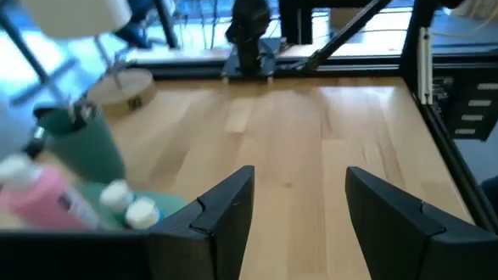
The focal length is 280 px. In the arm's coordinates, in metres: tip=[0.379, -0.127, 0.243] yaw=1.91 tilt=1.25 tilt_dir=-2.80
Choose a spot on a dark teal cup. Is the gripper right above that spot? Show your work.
Dark teal cup: pixel (83, 148)
Spot straight below the gripper: below the image
Error right in the image: about -0.271 m
Error up in the image: about 0.200 m
Image right, in the arm's axes = (cos(yaw), sin(yaw)) = (cos(1.91), sin(1.91)) = (-0.333, 0.943)
Image up, in the arm's axes = (-sin(yaw), cos(yaw)) = (-0.943, -0.333)
Move = error right * image right + error up * image up = -0.271 * (-0.333, 0.943) + 0.200 * (-0.943, -0.333) = (-0.098, -0.322) m
Goal = tip + move = (0.379, -0.127) + (-0.098, -0.322) = (0.281, -0.449) m
Length of the move = sqrt((-0.098)^2 + (-0.322)^2) = 0.337 m
Lined up (within 0.02 m)? 0.337 >= 0.02, so no
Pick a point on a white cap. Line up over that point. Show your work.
White cap: pixel (142, 215)
Spot straight below the gripper: below the image
Error right in the image: about -0.149 m
Error up in the image: about 0.090 m
Image right, in the arm's axes = (cos(yaw), sin(yaw)) = (cos(1.91), sin(1.91)) = (-0.333, 0.943)
Image up, in the arm's axes = (-sin(yaw), cos(yaw)) = (-0.943, -0.333)
Move = error right * image right + error up * image up = -0.149 * (-0.333, 0.943) + 0.090 * (-0.943, -0.333) = (-0.035, -0.170) m
Goal = tip + move = (0.379, -0.127) + (-0.035, -0.170) = (0.344, -0.297) m
Length of the move = sqrt((-0.035)^2 + (-0.170)^2) = 0.174 m
Lined up to begin with (within 0.02 m)? 0.174 >= 0.02, so no
